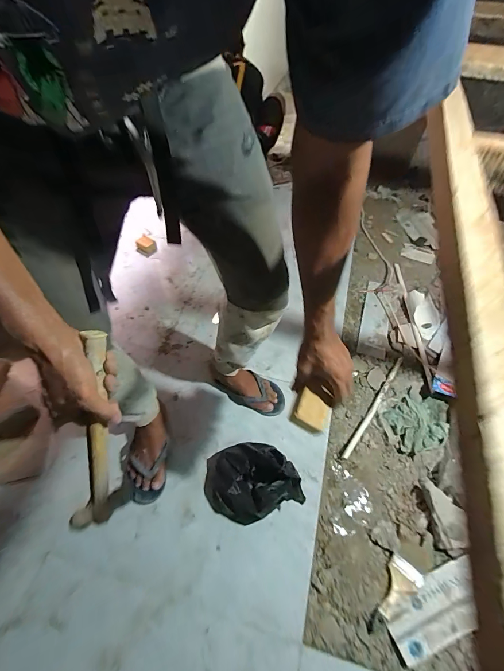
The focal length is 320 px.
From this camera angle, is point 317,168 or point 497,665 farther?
point 317,168

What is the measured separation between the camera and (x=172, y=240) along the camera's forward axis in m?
0.52

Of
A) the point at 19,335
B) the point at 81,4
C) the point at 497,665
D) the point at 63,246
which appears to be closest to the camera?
the point at 497,665

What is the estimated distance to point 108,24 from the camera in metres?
0.21

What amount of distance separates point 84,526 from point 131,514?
43.5 cm

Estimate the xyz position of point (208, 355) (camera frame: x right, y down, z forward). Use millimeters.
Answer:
(-149, 69, 1087)

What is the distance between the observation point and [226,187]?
486mm

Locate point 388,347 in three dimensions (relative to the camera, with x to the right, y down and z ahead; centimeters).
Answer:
(50.5, 4.4, 118.3)

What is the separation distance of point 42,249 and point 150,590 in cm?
75.8

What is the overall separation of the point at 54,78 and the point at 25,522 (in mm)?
1016

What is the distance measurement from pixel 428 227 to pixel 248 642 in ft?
6.02

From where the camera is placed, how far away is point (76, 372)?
0.38m

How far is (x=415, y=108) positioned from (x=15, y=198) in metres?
0.46

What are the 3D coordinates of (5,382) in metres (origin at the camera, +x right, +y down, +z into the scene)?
(-0.722, 0.137, 0.936)

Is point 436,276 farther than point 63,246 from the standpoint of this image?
Yes

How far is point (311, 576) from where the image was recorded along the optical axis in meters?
0.76

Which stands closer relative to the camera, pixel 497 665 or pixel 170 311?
pixel 497 665

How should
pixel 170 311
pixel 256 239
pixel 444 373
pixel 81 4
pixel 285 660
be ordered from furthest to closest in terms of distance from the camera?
pixel 170 311
pixel 444 373
pixel 285 660
pixel 256 239
pixel 81 4

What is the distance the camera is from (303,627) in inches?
27.44

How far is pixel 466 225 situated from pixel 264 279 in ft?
1.01

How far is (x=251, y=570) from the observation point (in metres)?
0.75

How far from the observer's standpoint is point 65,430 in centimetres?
95.7

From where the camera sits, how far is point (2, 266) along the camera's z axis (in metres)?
0.34
